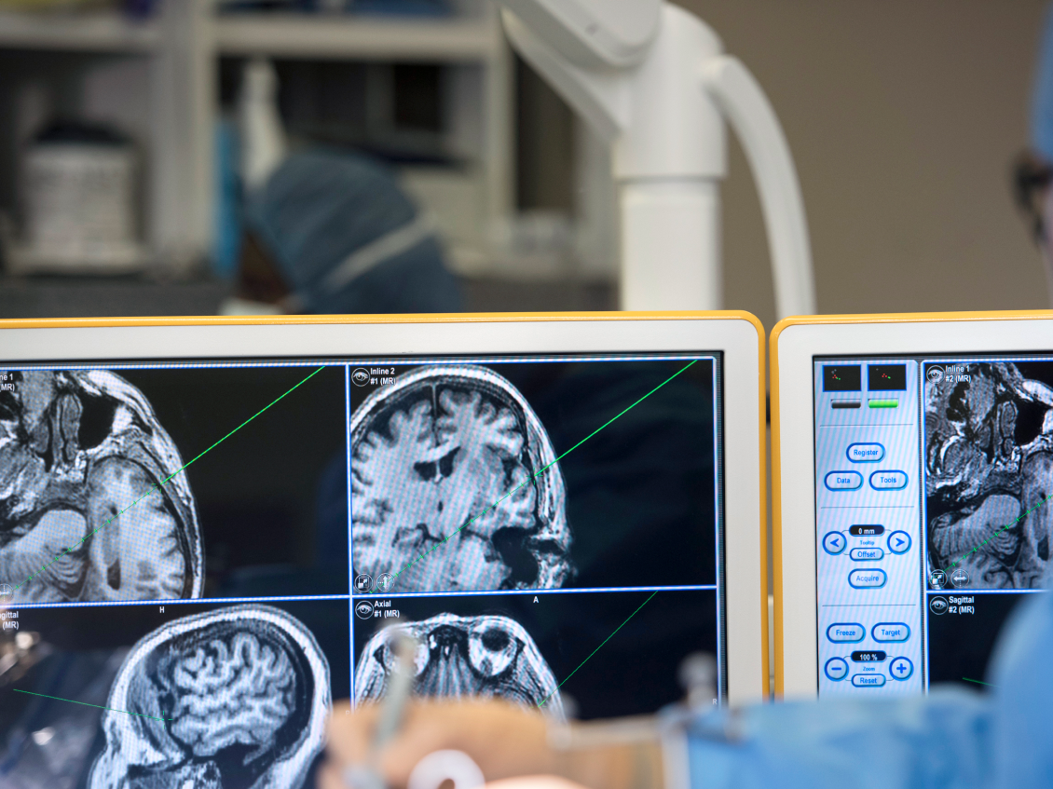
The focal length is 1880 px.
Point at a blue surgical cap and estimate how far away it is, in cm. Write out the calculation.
Pixel: (349, 238)
Endpoints: (267, 182), (458, 309)
Size in pixels = sqrt((458 - 267)**2 + (309 - 182)**2) = 229 px
Real size ~ 26.7 cm
Depth = focal length * real size / size in pixels = 1880 * 26.7 / 229 = 219.2 cm
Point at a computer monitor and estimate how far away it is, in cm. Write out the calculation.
Pixel: (927, 488)
Endpoints: (802, 695), (1035, 313)
Size in pixels = sqrt((1035 - 802)**2 + (695 - 313)**2) = 447 px
Real size ~ 29.6 cm
Depth = focal length * real size / size in pixels = 1880 * 29.6 / 447 = 124.5 cm
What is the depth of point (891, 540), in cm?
124.5
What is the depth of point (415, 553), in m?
1.229
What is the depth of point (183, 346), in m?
1.219
